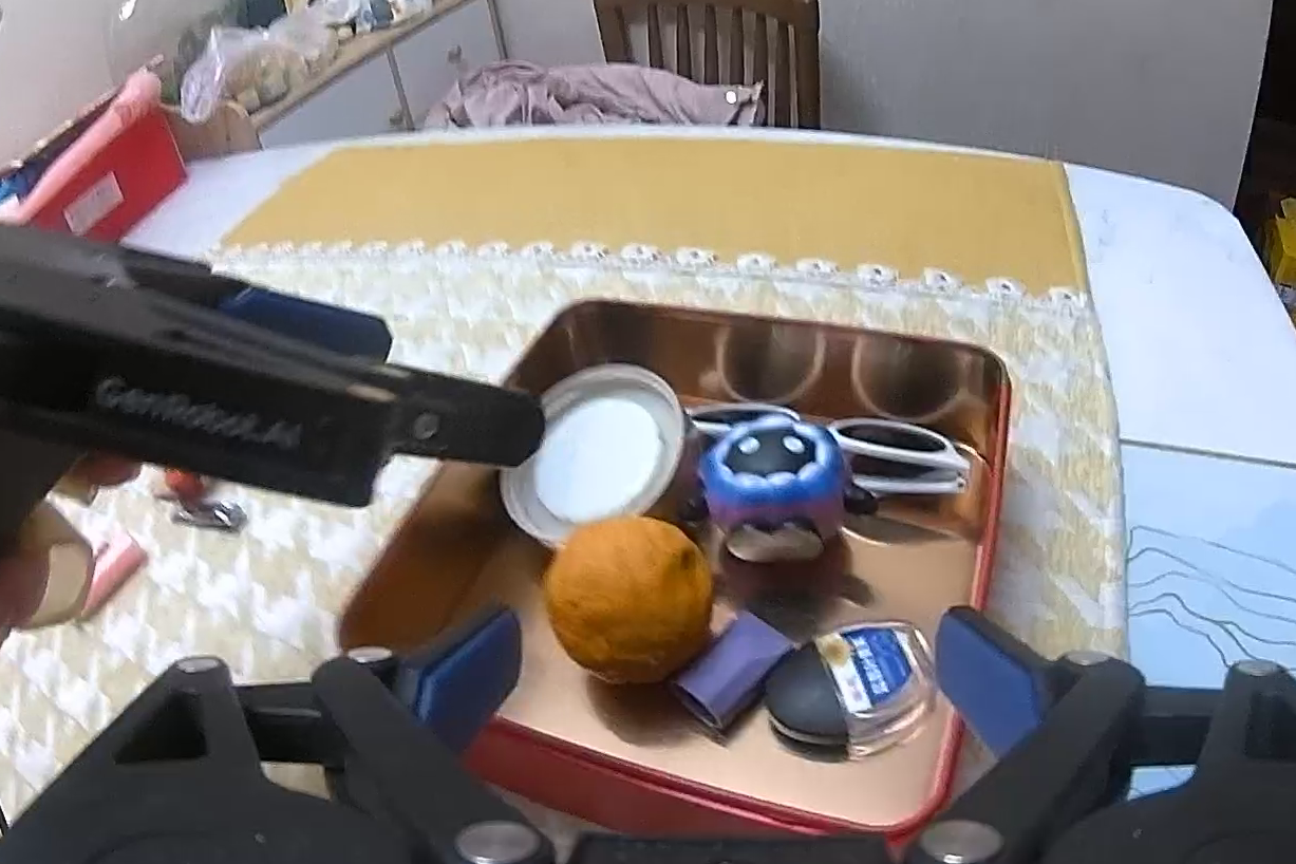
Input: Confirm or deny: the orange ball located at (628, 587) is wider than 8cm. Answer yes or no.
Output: No
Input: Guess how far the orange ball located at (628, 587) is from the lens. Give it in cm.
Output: 22.6
